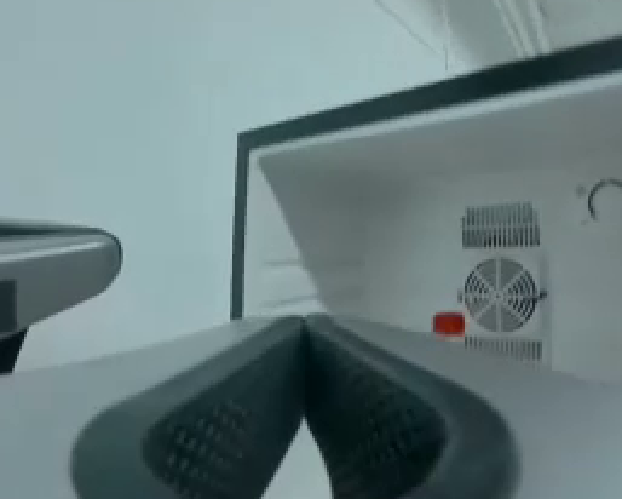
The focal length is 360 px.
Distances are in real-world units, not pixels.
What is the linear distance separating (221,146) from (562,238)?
2.105 ft

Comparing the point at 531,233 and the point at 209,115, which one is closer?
the point at 531,233

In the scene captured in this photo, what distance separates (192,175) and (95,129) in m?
0.214

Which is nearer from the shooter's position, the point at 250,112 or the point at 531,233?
the point at 531,233

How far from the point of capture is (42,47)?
0.421 metres

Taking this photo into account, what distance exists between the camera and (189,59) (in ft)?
2.103

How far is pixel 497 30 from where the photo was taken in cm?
314.8

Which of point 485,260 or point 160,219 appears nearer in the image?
point 485,260

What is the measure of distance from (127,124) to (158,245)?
22.7 cm

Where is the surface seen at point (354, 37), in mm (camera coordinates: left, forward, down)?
(-161, 1118, -724)

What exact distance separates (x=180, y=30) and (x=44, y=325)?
1.932 ft

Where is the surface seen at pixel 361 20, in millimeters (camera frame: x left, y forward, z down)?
(-198, 1148, -820)

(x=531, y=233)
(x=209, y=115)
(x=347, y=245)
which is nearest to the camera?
(x=531, y=233)

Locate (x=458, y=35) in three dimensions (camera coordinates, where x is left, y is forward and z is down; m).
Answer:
(-1.093, 2.201, -1.464)

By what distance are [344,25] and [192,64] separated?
0.675 meters

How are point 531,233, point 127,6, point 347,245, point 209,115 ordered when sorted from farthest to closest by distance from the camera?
point 209,115 > point 127,6 > point 347,245 > point 531,233

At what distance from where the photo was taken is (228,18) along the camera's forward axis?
2.296ft

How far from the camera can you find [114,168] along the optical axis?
1.848 feet

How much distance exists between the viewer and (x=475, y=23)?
2.670m

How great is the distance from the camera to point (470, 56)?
8.151ft

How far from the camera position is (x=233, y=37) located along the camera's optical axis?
72.2 cm

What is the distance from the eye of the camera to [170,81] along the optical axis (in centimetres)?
61.7

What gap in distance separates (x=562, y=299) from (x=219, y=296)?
631 millimetres
